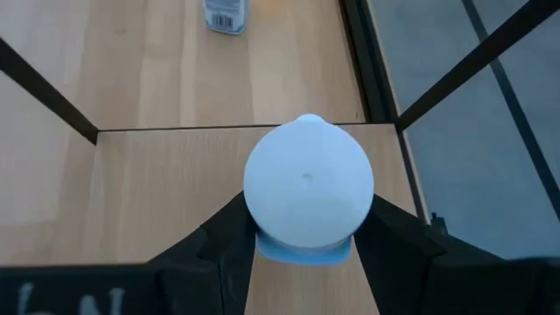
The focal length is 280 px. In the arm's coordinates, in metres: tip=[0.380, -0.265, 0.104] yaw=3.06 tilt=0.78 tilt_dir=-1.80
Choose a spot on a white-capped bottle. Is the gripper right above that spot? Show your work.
White-capped bottle: pixel (308, 189)
Going straight down, the gripper lands at: (306, 204)
Gap right in the image ~ -0.006 m
Gap up in the image ~ -0.002 m
Image right, in the arm's axes = (cos(yaw), sin(yaw)) = (cos(3.06), sin(3.06)) = (-0.997, 0.082)
Image up, in the arm's axes = (-sin(yaw), cos(yaw)) = (-0.082, -0.997)
Move = gap right * image right + gap up * image up = -0.006 * (-0.997, 0.082) + (-0.002) * (-0.082, -0.997) = (0.006, 0.002) m
Target = tip + move = (0.380, -0.265) + (0.006, 0.002) = (0.386, -0.263) m
Distance to move = sqrt(0.006**2 + 0.002**2) = 0.006 m
Lined up (within 0.02 m)? 0.006 < 0.02, so yes
